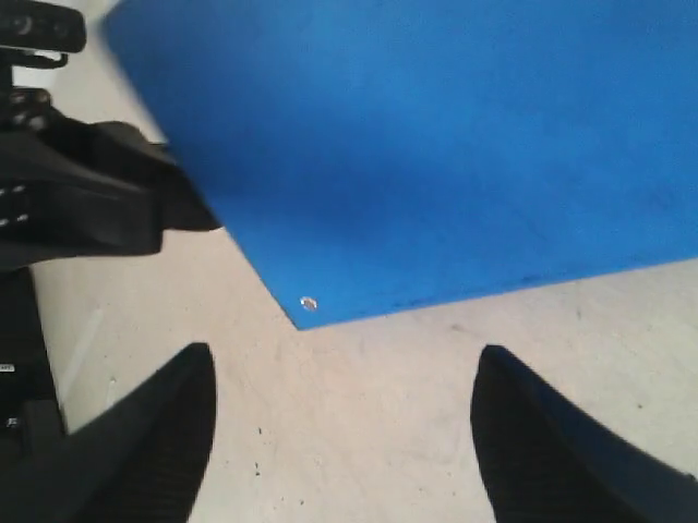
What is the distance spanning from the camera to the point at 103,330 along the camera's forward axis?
462 mm

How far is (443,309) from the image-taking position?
8.85 inches

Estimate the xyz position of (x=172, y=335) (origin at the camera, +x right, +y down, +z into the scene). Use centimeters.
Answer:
(-12.2, 6.7, 37.8)

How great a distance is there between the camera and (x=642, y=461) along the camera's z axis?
73 mm

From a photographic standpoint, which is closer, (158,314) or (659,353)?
(659,353)

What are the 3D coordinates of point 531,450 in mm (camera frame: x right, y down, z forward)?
(29, 33, 86)

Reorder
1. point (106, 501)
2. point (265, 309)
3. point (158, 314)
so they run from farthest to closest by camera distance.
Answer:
point (158, 314) > point (265, 309) > point (106, 501)

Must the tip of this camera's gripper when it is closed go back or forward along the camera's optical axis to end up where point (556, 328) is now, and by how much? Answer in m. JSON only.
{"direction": "forward", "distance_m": 0.070}

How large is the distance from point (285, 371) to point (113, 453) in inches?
8.51

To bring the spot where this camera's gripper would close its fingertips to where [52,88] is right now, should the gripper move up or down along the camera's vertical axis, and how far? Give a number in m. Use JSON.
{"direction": "up", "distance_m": 0.235}

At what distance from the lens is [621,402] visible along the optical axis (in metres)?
0.17

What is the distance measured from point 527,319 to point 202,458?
13.1 centimetres

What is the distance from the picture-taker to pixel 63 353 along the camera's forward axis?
514 mm

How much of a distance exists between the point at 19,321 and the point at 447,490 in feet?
1.66

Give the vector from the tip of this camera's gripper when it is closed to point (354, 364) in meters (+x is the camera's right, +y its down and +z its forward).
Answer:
(0.004, 0.027, 0.133)

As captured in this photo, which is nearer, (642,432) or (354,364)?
(642,432)

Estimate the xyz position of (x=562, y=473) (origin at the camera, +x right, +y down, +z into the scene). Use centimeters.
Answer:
(2.9, 3.2, 7.4)

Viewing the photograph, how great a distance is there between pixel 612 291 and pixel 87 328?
44.8 cm

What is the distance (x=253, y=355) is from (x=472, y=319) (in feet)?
0.47

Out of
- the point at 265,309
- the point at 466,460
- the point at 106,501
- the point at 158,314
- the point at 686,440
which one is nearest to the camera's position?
the point at 106,501

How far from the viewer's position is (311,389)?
10.65 inches

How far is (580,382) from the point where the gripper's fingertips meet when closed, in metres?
0.10

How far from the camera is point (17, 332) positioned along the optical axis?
54.1 cm

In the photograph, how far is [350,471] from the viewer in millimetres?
242

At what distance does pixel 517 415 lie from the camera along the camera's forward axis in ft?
0.30

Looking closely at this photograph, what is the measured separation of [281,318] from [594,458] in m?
0.24
